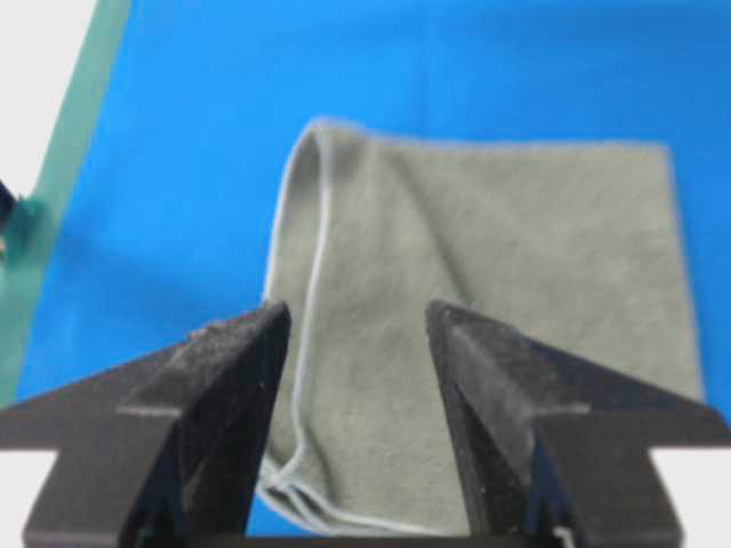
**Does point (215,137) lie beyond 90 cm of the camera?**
no

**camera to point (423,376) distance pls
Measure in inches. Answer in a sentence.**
Point (423,376) has a depth from the camera of 16 in.

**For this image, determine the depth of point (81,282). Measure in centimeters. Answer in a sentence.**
The camera is separated from point (81,282) by 43 cm.

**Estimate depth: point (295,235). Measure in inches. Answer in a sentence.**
The estimated depth of point (295,235) from the camera is 17 in.

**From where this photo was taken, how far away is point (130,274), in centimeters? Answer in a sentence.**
Point (130,274) has a depth from the camera of 43 cm.

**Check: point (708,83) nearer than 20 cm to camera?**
no

